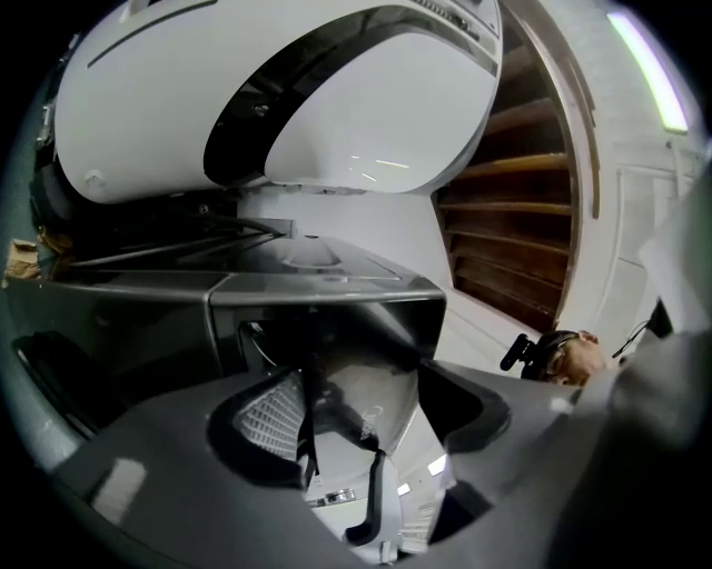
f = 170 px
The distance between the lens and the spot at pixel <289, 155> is 19.3 centimetres.
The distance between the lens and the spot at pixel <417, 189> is 31.5 centimetres.
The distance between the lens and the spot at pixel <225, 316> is 6.4 centimetres.
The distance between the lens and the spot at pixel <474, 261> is 157.0 centimetres.
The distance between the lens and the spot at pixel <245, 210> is 118.8 centimetres.
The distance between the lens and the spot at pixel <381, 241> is 156.0 centimetres.
